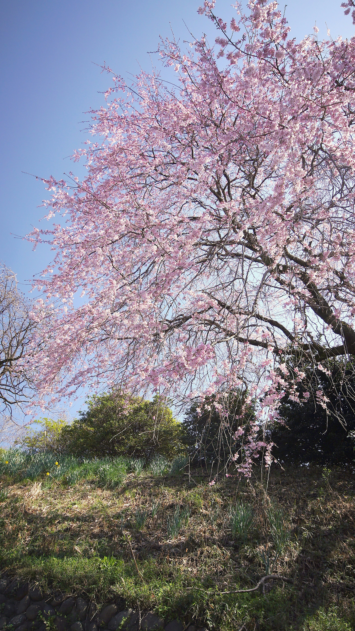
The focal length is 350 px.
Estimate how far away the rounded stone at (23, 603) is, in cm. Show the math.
Endpoints: (28, 595), (17, 613)
Actual size ≈ 22.4 cm
Apparent size = √((28 - 17)² + (613 - 595)²) = 21 px
Distance = focal length · actual size / apparent size = 350 · 22.4 / 21 = 373.3 cm
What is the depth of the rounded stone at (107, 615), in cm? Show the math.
Endpoints: (114, 604), (101, 621)
Actual size ≈ 19.9 cm
Apparent size = √((114 - 101)² + (621 - 604)²) = 21 px
Distance = focal length · actual size / apparent size = 350 · 19.9 / 21 = 331.7 cm
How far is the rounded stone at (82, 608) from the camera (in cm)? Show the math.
Endpoints: (81, 597), (81, 620)
Actual size ≈ 21.5 cm
Apparent size = 620 - 597 = 23 px
Distance = focal length · actual size / apparent size = 350 · 21.5 / 23 = 327.2 cm
